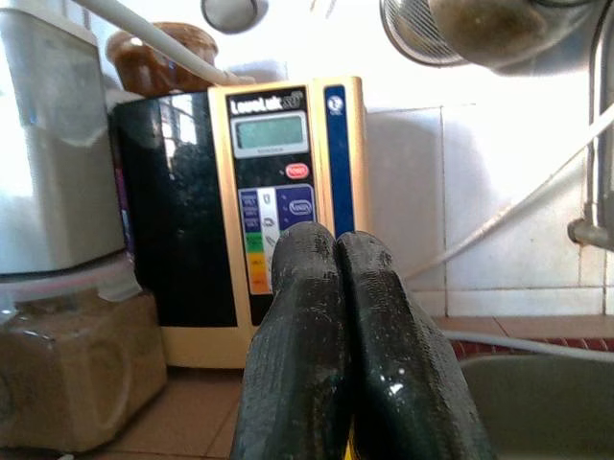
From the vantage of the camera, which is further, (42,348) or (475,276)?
(475,276)

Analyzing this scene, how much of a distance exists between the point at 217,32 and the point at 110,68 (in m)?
0.148

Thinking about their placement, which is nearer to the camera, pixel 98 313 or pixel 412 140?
pixel 98 313

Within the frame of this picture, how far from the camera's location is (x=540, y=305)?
19.54 inches

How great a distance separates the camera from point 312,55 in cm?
50.7

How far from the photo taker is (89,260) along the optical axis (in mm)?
333

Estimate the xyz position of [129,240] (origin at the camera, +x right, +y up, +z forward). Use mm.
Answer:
(-177, -13, 380)

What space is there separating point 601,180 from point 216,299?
45.4 cm

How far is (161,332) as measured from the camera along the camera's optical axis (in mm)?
390

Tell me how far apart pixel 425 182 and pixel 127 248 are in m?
0.362

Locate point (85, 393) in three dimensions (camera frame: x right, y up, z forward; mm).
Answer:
(-171, -128, 295)

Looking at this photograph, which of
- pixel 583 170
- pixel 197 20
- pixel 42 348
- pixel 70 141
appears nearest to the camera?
pixel 42 348

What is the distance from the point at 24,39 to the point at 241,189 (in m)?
0.196

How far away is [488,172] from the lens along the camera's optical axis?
1.603 feet

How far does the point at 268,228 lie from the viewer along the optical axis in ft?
1.175

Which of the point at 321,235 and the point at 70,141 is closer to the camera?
the point at 321,235

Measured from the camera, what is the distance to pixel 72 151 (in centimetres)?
32.2

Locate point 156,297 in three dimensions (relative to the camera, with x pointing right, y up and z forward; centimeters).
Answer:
(-15.2, -7.1, 38.7)

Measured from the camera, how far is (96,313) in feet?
1.001

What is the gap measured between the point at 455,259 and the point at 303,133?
0.284 m

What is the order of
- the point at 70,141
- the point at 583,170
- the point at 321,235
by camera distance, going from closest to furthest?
the point at 321,235
the point at 70,141
the point at 583,170

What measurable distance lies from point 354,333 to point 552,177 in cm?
45.9

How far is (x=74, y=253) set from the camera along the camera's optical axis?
317 mm
